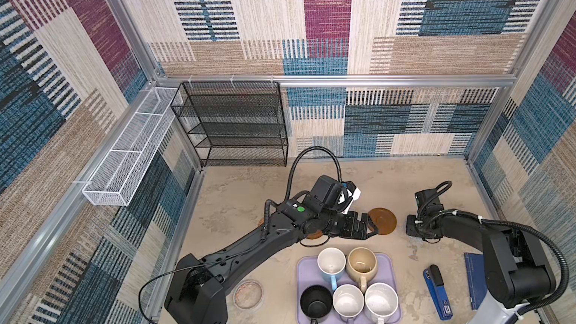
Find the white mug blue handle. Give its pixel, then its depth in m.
(330, 261), 0.888 m
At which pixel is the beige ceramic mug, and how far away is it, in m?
(361, 265), 0.914 m
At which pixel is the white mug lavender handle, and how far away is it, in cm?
(348, 300), 83.7 cm
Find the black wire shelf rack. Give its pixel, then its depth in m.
(241, 126), 1.133 m
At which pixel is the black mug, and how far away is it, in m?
(316, 300), 0.841 m
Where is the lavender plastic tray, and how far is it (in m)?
(309, 273), 0.903 m
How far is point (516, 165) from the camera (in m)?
0.98
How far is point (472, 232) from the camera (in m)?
0.60
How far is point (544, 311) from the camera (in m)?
0.88
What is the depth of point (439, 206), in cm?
79.4
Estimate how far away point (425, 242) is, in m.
0.84
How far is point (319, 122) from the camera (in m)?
1.13
